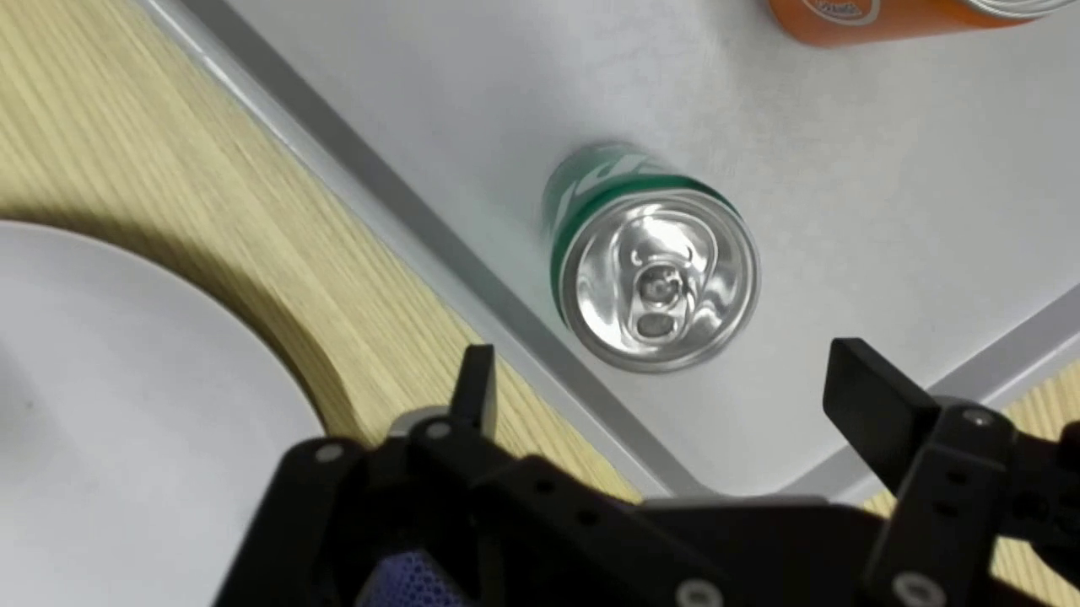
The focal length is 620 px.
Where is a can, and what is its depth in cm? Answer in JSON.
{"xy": [654, 251], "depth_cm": 17.1}
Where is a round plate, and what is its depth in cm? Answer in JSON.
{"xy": [155, 407], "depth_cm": 28.9}
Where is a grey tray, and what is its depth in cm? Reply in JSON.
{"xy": [887, 150], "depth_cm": 25.6}
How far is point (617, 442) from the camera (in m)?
0.28
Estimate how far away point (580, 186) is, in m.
0.20
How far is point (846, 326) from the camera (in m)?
0.28
